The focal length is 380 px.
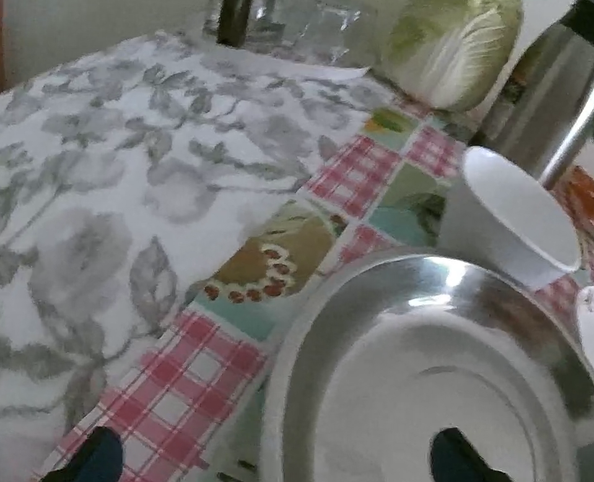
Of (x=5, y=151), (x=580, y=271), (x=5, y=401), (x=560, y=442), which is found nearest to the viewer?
(x=5, y=401)

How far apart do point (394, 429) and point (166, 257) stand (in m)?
0.15

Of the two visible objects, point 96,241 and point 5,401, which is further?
point 96,241

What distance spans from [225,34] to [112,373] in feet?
1.31

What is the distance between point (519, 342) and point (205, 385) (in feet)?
0.65

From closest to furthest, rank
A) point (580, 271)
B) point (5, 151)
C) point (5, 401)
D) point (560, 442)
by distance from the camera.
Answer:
point (5, 401) < point (560, 442) < point (5, 151) < point (580, 271)

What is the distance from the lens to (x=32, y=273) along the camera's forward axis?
6.65 inches

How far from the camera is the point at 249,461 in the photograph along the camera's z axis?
0.433 feet

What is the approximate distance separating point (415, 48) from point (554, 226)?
27.5 centimetres

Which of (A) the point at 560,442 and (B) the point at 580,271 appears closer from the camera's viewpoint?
(A) the point at 560,442

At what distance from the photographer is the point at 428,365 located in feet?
0.63

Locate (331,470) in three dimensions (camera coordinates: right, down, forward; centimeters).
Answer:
(1.6, 9.5, 13.9)

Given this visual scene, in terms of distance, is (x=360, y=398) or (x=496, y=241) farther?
(x=496, y=241)

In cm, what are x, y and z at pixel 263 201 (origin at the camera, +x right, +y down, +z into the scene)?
(-2.1, -2.6, 24.8)

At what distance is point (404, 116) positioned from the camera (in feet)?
1.38

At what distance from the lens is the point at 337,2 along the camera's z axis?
0.42 metres

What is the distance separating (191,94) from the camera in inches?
13.11

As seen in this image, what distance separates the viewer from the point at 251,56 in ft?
1.35

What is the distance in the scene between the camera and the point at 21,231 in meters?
0.19

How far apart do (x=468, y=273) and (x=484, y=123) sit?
32.2 centimetres

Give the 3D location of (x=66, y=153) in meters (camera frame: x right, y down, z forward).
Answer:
(-0.166, -0.073, 0.241)

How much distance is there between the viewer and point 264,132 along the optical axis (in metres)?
0.31
